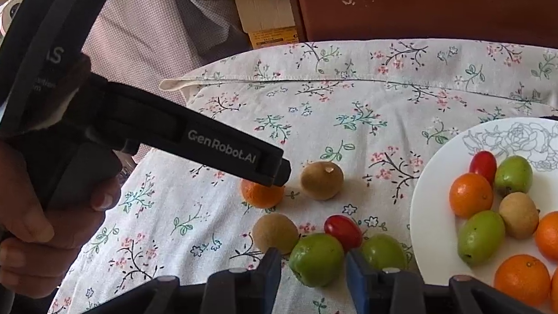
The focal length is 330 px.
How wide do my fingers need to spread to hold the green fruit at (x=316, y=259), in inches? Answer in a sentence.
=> In reality, the green fruit at (x=316, y=259) is 1.2 in wide.
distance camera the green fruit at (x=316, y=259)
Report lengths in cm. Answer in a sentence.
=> Looking through the camera, the green fruit at (x=316, y=259) is about 17.9 cm away.
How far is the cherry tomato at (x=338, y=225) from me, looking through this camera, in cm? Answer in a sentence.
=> Seen from the camera, the cherry tomato at (x=338, y=225) lies at a depth of 20.2 cm.
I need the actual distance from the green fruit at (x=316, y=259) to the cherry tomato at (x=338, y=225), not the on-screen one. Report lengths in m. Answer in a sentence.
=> Measured point to point, the green fruit at (x=316, y=259) and the cherry tomato at (x=338, y=225) are 0.031 m apart.
